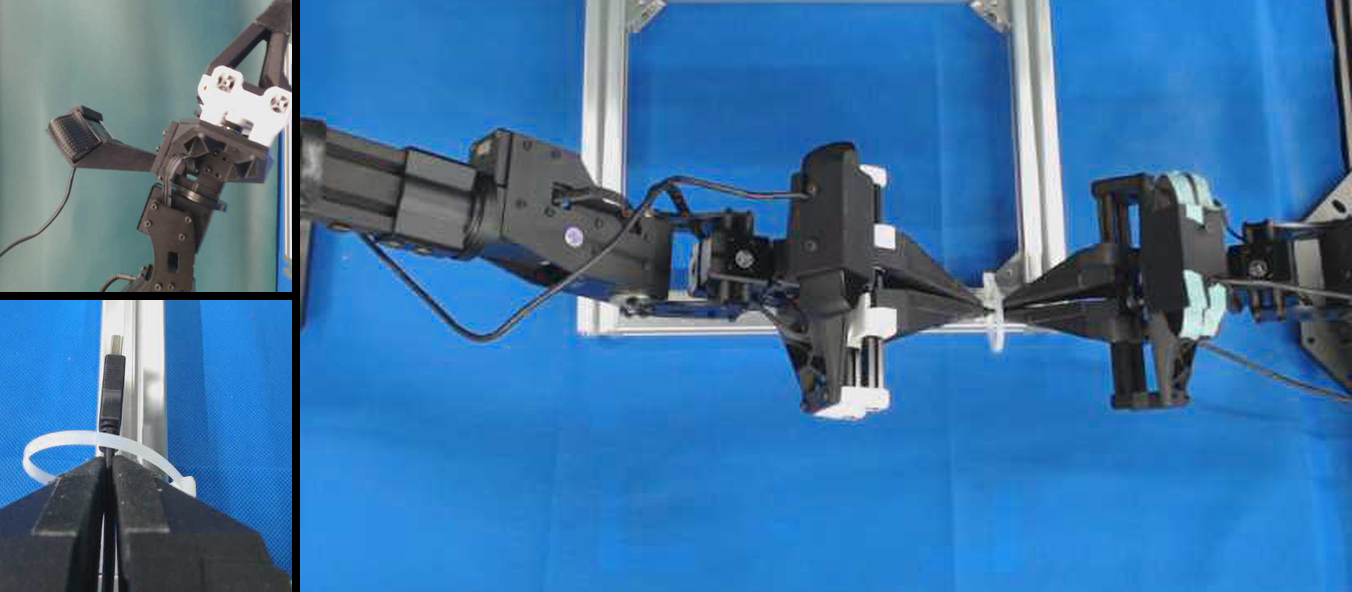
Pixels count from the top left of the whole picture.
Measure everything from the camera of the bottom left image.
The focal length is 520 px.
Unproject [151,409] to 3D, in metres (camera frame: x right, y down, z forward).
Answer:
(0.002, -0.015, 0.221)

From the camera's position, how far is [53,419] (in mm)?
245

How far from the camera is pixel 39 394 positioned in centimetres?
25.1

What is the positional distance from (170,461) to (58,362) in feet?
0.249

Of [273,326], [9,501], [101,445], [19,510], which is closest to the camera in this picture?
[19,510]

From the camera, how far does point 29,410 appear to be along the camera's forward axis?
24.6 cm

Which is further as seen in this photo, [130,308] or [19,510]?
[130,308]

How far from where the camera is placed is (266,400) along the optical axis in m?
0.259

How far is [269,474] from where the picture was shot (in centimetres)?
24.0

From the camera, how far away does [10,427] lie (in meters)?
0.241

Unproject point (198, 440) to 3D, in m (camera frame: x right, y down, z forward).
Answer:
(0.024, -0.002, 0.246)

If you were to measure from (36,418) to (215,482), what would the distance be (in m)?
0.088

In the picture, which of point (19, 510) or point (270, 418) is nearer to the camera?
point (19, 510)

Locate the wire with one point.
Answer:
(111,398)

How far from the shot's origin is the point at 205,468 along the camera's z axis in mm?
239

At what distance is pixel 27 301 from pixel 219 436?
0.125m

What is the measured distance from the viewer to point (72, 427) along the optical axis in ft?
0.799
